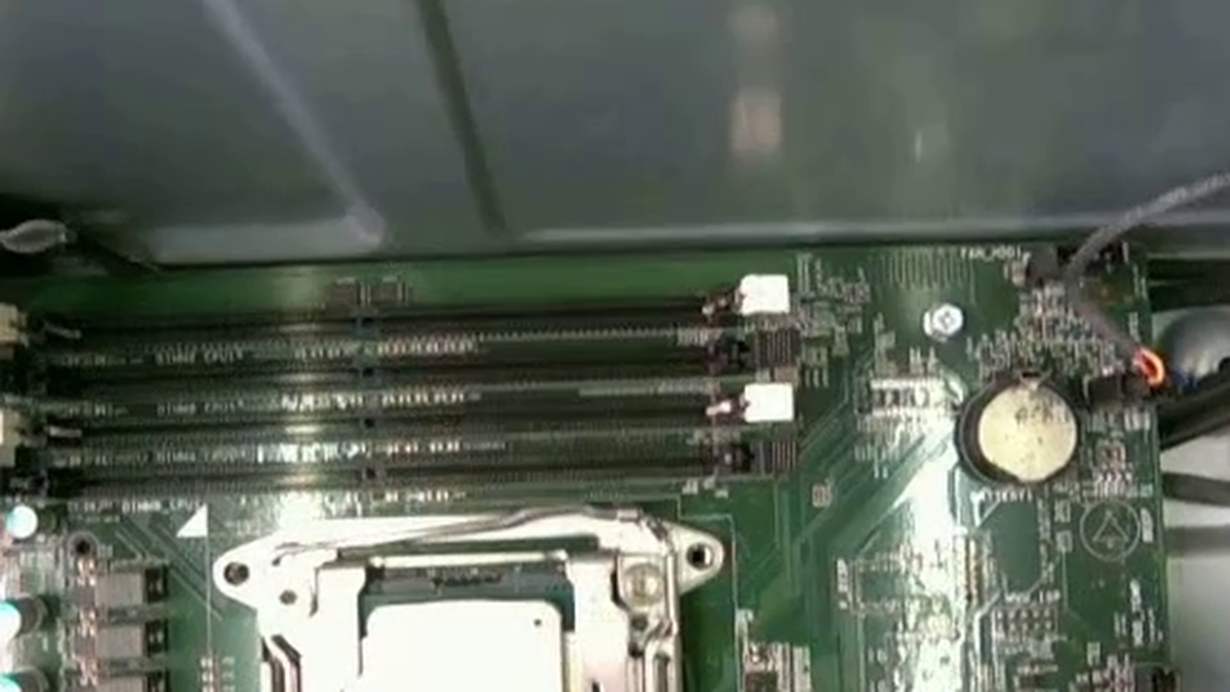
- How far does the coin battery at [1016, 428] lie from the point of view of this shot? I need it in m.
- The coin battery at [1016, 428] sits about 0.20m away.
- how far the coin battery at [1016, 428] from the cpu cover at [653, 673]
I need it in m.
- roughly 0.09m
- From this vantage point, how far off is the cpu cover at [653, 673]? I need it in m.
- It's about 0.19m away.
